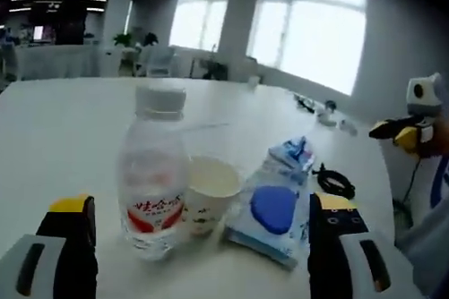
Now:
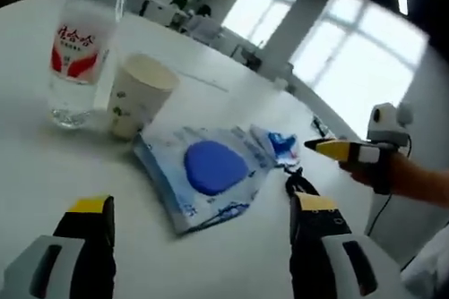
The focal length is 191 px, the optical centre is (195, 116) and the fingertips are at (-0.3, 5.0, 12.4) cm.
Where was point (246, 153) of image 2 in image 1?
[285, 180]
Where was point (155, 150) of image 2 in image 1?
[239, 227]
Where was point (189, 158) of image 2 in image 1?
[257, 213]
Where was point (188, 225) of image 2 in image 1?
[296, 261]
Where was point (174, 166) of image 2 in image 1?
[255, 229]
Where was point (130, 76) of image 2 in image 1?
[202, 195]
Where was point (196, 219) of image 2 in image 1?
[295, 254]
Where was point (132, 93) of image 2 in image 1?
[212, 206]
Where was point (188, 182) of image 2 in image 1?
[270, 232]
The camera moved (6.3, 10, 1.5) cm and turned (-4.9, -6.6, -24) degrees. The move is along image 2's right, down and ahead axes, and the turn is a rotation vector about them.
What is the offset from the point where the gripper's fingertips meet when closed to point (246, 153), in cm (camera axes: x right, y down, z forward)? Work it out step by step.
In image 1: (285, 180)
Lens distortion: too large to triangulate
Depth by eye ~ 30.1 cm
Right of the camera ~ 8.4 cm
Down from the camera ~ 6.0 cm
Offset = (right, down, depth) - fingertips = (8.4, 6.0, 30.1) - (-0.3, 5.0, 12.4) = (8.7, 1.0, 17.7) cm
Would the fingertips close on that exact spot? no
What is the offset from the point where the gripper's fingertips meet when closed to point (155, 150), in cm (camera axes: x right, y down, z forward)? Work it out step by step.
In image 1: (239, 227)
Lens distortion: too large to triangulate
Depth by eye ~ 19.8 cm
Right of the camera ~ -4.3 cm
Down from the camera ~ 3.6 cm
Offset = (right, down, depth) - fingertips = (-4.3, 3.6, 19.8) - (-0.3, 5.0, 12.4) = (-4.0, -1.4, 7.4) cm
Would the fingertips close on that exact spot? no
